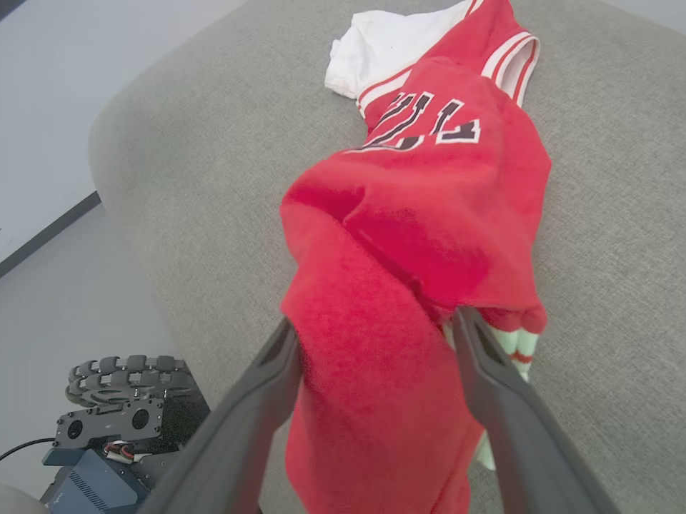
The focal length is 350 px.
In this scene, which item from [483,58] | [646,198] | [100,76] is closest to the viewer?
[646,198]

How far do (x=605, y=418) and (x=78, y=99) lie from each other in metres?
1.058

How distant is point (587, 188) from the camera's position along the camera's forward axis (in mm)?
215

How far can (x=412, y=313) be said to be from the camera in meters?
0.107

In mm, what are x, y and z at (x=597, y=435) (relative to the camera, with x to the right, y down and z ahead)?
(125, 88, 162)

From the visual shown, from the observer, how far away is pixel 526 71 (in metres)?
0.266

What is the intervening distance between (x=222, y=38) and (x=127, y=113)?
0.484 feet

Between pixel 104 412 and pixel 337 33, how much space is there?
554 mm

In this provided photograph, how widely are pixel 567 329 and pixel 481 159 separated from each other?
11.4cm

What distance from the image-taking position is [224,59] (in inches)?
16.50

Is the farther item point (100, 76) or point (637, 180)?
point (100, 76)

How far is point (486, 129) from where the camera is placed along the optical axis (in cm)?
15.0

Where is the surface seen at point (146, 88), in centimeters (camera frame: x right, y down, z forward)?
(-24.2, -20.8, 45.1)

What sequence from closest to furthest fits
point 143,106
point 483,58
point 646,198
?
1. point 646,198
2. point 483,58
3. point 143,106

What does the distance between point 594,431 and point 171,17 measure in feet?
3.483

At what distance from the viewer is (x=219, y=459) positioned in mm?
64

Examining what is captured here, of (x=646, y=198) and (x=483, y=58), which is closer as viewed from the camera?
(x=646, y=198)

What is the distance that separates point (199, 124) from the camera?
37.8 centimetres

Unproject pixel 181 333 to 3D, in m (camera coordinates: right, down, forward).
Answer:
(-0.126, 0.061, 0.290)

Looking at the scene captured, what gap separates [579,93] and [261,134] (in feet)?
0.881

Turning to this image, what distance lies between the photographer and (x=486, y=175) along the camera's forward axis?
130 mm

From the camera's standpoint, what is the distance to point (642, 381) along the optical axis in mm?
164
